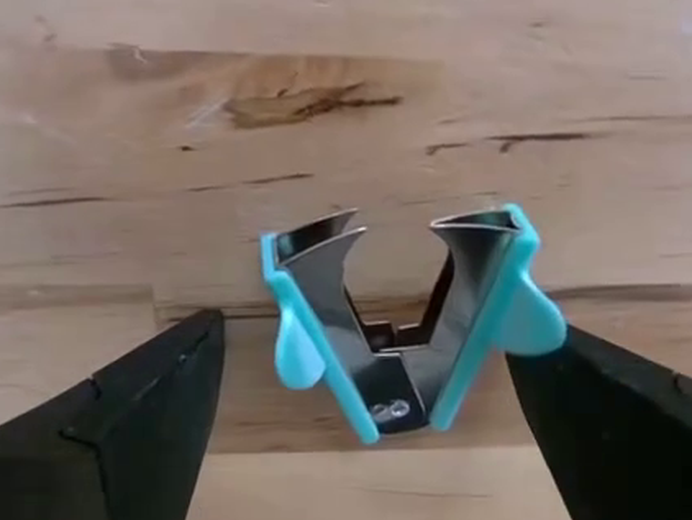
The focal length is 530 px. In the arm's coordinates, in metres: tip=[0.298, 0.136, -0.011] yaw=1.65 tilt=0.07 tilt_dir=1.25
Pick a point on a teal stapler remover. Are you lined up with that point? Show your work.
Teal stapler remover: pixel (404, 335)
Where the gripper would land: (372, 326)
Gap right in the picture ≈ 0.007 m
Gap up in the picture ≈ -0.004 m
Picture right, in the arm's axes = (cos(yaw), sin(yaw)) = (cos(1.65), sin(1.65)) = (-0.079, 0.997)
Picture up, in the arm's axes = (-sin(yaw), cos(yaw)) = (-0.997, -0.079)
Move = gap right * picture right + gap up * picture up = 0.007 * (-0.079, 0.997) + (-0.004) * (-0.997, -0.079) = (0.003, 0.007) m
Goal = tip + move = (0.298, 0.136) + (0.003, 0.007) = (0.301, 0.143) m
Length of the move = sqrt(0.003^2 + 0.007^2) = 0.008 m
Lined up (within 0.02 m)? 0.008 < 0.02, so yes
